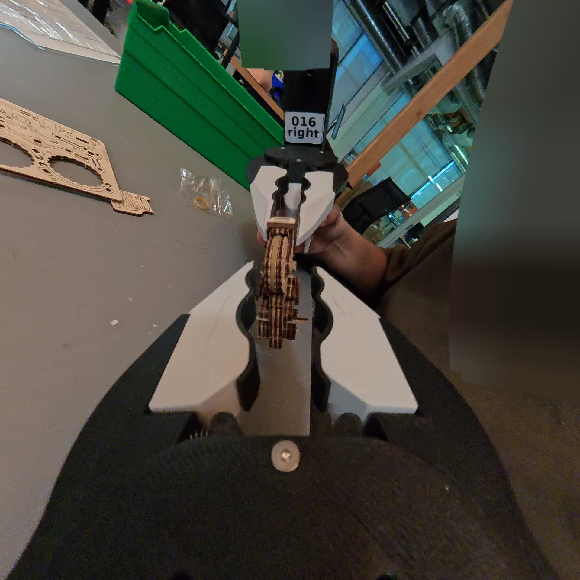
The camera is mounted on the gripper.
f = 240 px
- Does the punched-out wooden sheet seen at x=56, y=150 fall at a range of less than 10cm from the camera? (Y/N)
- N.
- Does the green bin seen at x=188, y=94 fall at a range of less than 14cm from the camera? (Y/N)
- N.
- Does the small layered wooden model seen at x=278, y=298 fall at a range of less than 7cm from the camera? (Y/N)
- N.
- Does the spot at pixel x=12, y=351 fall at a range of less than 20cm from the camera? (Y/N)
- Y.
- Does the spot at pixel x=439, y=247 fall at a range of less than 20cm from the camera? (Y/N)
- N.
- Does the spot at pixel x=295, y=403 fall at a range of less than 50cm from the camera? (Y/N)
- Y.
